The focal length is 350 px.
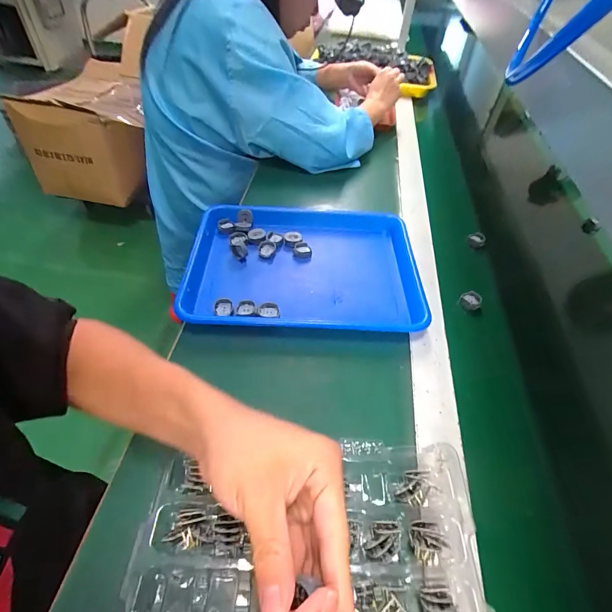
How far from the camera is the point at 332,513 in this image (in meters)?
0.194

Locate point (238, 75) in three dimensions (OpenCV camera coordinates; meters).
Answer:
(-0.124, -0.425, 0.655)

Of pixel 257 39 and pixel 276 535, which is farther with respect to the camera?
pixel 257 39

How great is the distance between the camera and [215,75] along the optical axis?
0.677 m

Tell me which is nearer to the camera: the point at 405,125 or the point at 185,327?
the point at 185,327

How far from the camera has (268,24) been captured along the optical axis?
667mm

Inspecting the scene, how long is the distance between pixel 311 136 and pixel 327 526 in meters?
0.663

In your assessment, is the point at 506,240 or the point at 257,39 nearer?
the point at 257,39

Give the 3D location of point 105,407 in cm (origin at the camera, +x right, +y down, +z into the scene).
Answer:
(-17.4, 8.8, 30.8)

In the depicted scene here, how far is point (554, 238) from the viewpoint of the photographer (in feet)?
3.136

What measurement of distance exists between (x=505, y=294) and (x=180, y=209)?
993 mm

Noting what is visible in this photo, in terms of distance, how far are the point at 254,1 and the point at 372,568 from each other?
84.8 cm

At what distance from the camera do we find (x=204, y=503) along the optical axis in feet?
0.999

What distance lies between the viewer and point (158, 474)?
341 millimetres

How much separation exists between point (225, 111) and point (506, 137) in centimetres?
147.5

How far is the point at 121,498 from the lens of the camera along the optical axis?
0.330 m

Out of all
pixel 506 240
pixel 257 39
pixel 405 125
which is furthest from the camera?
pixel 506 240

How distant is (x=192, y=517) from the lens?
0.305 metres

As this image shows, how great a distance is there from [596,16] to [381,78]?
2.461 ft

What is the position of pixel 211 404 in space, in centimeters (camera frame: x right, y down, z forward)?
(-6.5, 6.8, 24.5)

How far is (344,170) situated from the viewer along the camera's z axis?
75.6 cm

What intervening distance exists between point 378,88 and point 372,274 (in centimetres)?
52.0

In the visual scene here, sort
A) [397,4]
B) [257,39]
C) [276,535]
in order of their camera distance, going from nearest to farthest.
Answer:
[276,535] → [257,39] → [397,4]
